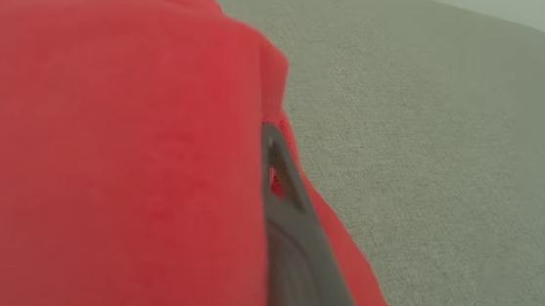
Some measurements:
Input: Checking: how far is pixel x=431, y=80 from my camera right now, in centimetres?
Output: about 39.5 centimetres
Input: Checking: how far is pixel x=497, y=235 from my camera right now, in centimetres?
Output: about 30.7 centimetres
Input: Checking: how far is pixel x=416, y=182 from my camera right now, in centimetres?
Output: about 30.1 centimetres
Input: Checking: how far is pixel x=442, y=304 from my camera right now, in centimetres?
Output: about 25.3 centimetres
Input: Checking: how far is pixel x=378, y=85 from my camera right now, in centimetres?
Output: about 35.7 centimetres
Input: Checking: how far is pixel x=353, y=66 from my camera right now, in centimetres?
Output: about 35.9 centimetres
